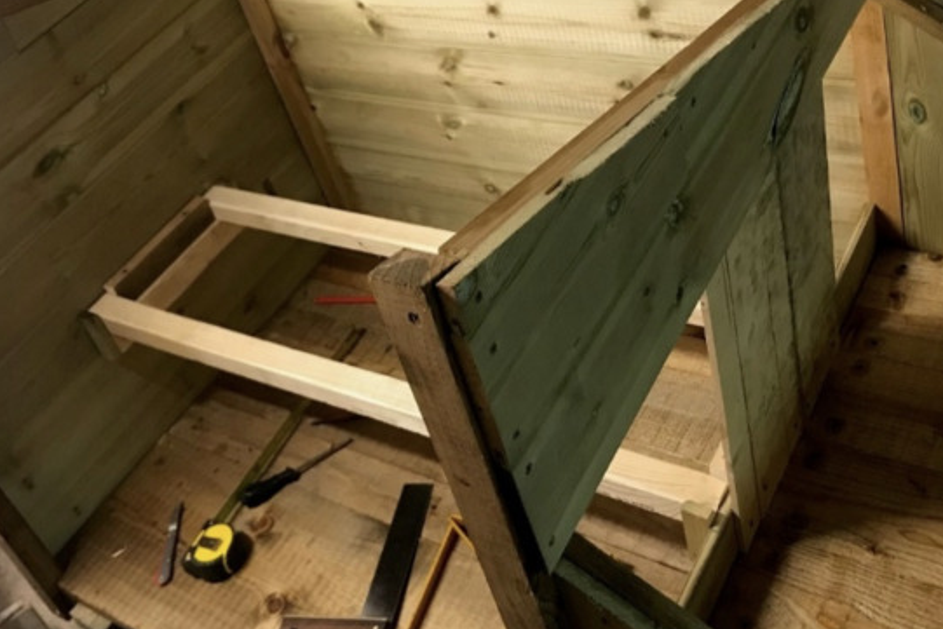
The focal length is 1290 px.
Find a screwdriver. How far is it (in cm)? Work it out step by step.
Pixel: (283, 478)
Opposite edges: (239, 500), (352, 439)
Size in the image = sqrt((352 - 239)^2 + (500 - 439)^2) = 128 px
Physical size ≈ 17.0 cm
Depth = focal length * physical size / size in the image = 1290 * 17.0 / 128 = 171.3 cm
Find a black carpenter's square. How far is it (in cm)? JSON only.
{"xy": [379, 600], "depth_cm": 153.7}
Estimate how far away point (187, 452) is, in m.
1.808
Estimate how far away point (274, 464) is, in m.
1.752
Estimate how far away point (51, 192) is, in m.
1.603
